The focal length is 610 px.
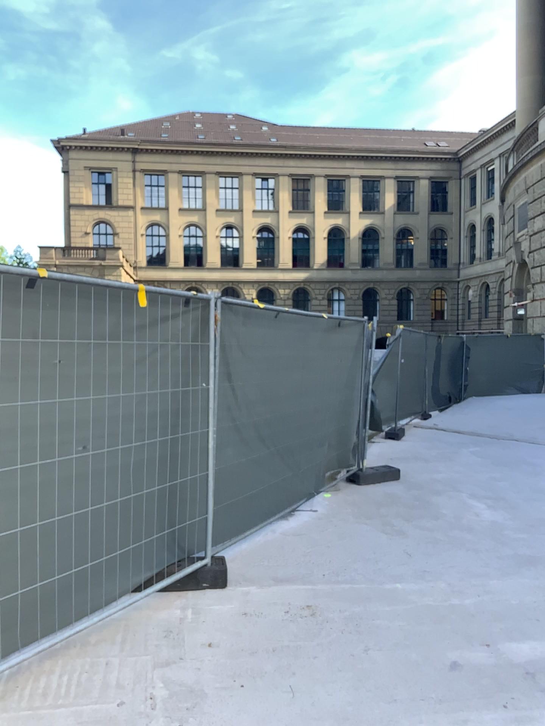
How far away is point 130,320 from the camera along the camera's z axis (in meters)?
3.62

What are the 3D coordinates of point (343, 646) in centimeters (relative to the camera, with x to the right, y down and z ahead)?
(39, 159, 331)

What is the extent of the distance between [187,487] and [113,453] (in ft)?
2.67

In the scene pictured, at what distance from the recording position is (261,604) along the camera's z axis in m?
3.82

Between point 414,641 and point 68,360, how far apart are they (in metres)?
2.47

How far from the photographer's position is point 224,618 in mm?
3604

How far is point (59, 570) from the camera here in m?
3.38

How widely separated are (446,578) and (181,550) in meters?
1.88

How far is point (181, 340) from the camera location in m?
4.13

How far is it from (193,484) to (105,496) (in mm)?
833

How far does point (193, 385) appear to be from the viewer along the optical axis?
4.39m

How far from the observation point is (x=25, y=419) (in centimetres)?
315

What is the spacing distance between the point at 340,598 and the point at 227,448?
1.42 metres

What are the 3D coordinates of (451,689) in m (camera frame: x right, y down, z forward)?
(0.87, 1.61, 2.93)

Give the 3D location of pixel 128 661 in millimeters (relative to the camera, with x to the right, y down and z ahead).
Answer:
(-729, 1553, 3090)

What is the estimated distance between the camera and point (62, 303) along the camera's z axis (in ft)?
10.3

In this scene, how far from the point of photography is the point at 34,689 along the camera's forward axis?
2820 millimetres
